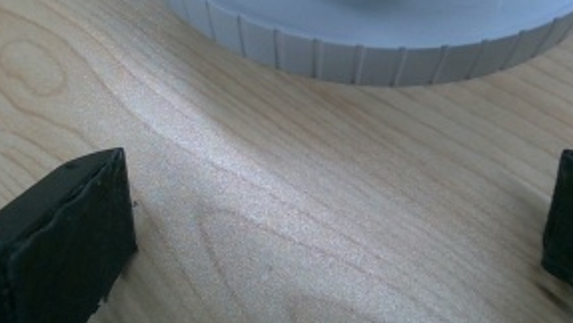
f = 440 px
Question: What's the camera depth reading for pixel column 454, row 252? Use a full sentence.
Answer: The distance from the camera to pixel column 454, row 252 is 96 millimeters.

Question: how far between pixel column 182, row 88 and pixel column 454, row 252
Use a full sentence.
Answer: In the real scene, pixel column 182, row 88 and pixel column 454, row 252 are separated by 78 millimeters, point to point.

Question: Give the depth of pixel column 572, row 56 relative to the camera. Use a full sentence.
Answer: Looking through the camera, pixel column 572, row 56 is about 116 millimeters away.

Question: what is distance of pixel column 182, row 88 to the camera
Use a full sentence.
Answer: Along the camera's viewing axis, pixel column 182, row 88 is 116 millimeters out.

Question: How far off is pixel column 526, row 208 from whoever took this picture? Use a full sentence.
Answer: The range from the camera to pixel column 526, row 208 is 99 millimeters.

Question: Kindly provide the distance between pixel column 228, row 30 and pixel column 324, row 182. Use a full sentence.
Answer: From pixel column 228, row 30 to pixel column 324, row 182 it is 48 millimeters.

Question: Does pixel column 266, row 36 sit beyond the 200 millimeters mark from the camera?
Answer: No.

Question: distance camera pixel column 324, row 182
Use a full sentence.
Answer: As far as I can tell, pixel column 324, row 182 is 104 millimeters from the camera.

